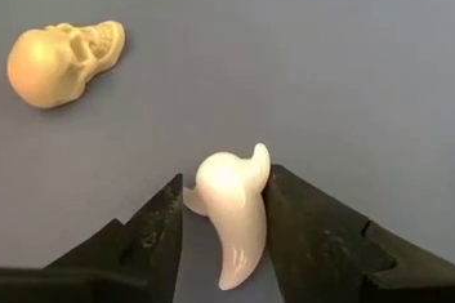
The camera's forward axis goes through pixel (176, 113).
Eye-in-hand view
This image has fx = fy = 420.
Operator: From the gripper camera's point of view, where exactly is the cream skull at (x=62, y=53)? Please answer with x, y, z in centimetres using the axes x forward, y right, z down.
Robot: (11.3, -3.1, -1.6)
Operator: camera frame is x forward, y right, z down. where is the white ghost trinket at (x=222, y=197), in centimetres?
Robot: (10.0, 1.1, 2.0)
